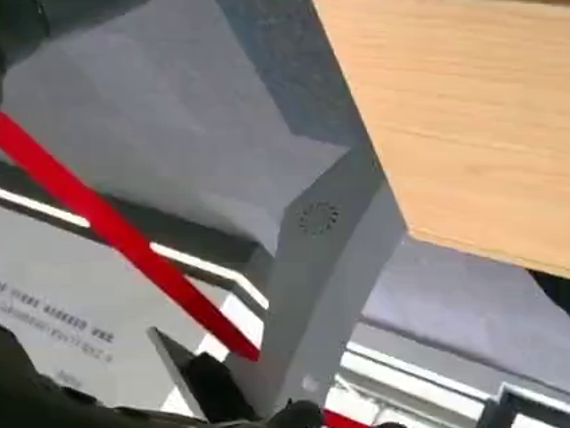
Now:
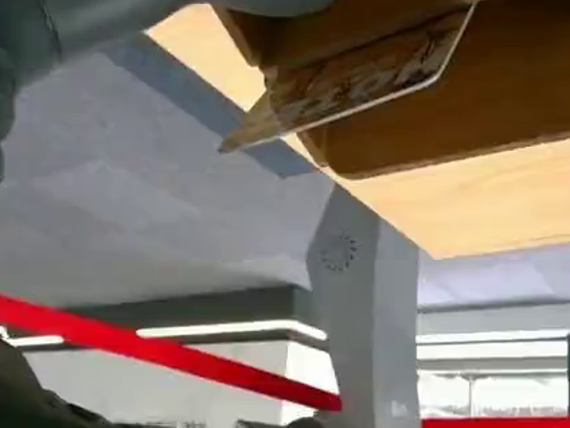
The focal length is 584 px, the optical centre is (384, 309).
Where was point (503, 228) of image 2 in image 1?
[487, 230]
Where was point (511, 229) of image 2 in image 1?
[493, 235]
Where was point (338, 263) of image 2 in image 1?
[313, 227]
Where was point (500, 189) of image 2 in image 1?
[503, 184]
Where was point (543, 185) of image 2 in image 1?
[542, 197]
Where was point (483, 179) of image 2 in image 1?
[492, 166]
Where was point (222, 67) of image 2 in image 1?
out of view
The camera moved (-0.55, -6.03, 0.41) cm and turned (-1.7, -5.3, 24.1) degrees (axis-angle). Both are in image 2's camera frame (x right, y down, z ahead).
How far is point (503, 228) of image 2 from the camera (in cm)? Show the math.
Same point in image 1: (487, 230)
Lens distortion: small
With the camera's turn undone = (487, 230) rotated by (1.7, 5.3, -24.1) degrees = (497, 164)
Shift in y = 164 − 228 = -64 px
Pixels from centre = 164 − 309 = -145 px
Depth = (focal length × move down − pixels from centre × move ahead) ÷ shift = (584 × (-6.03) − (-145) × 0.41) ÷ (-64) = (-3521.52 − (-59.45)) ÷ (-64) = -3462.07 ÷ (-64) = 54.1 cm
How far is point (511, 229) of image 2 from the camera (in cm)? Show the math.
Same point in image 1: (493, 235)
Lens distortion: small
With the camera's turn undone = (493, 235) rotated by (1.7, 5.3, -24.1) degrees = (504, 166)
Shift in y = 166 − 229 = -63 px
Pixels from centre = 166 − 309 = -143 px
Depth = (focal length × move down − pixels from centre × move ahead) ÷ shift = (584 × (-6.03) − (-143) × 0.41) ÷ (-63) = (-3521.52 − (-58.63)) ÷ (-63) = -3462.89 ÷ (-63) = 55.0 cm
